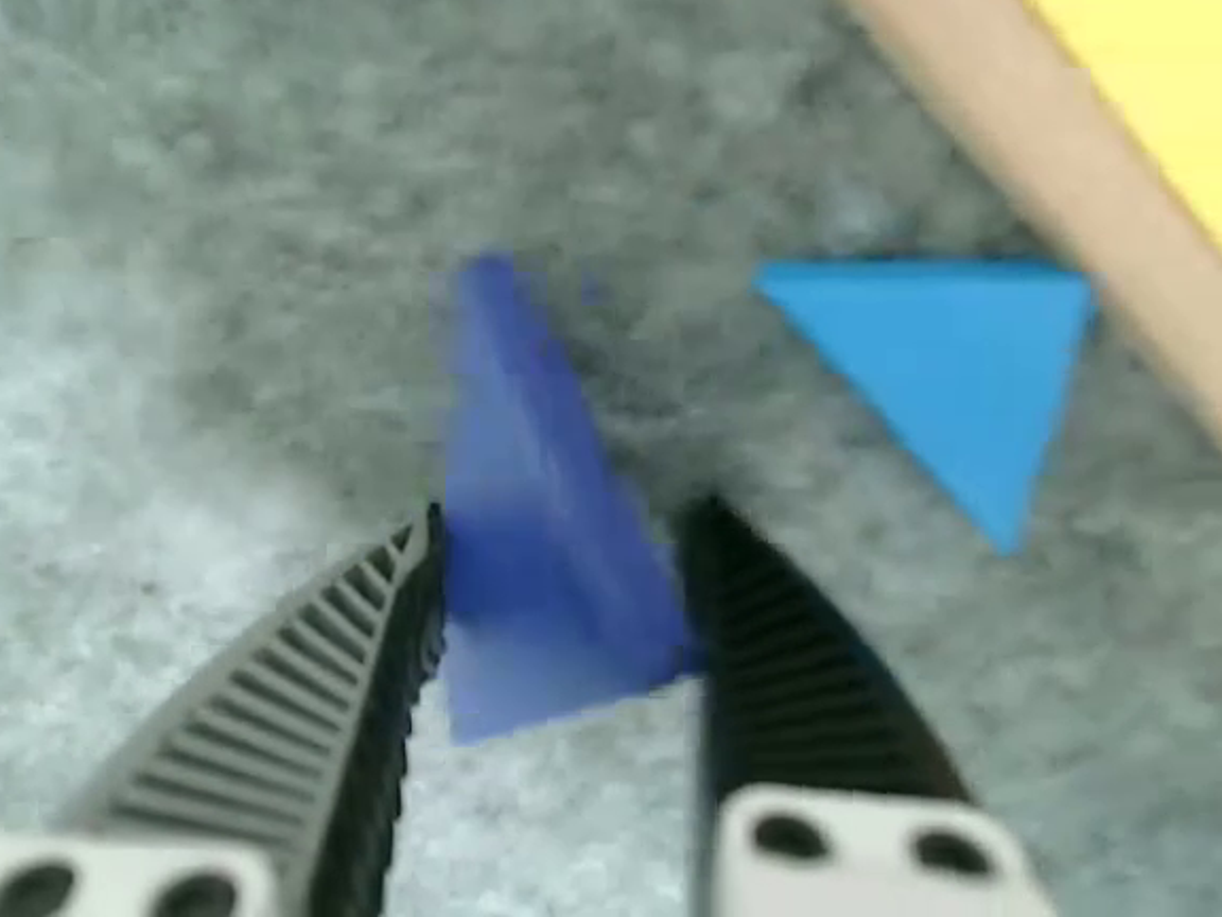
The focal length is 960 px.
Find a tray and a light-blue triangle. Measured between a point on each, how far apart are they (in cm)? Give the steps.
Tray: pixel (972, 90), depth ≈ 8.6 cm
Light-blue triangle: pixel (940, 376), depth ≈ 9.8 cm
Gap across the image ≈ 2.5 cm
Depth gap = 9.8 - 8.6 = 1.2 cm
Total distance = √(gap across the image² + depth gap²) = √(2.5² + 1.2²) = 2.8 cm
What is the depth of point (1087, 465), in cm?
11.0
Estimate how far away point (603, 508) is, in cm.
9.5
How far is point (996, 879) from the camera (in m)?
0.069
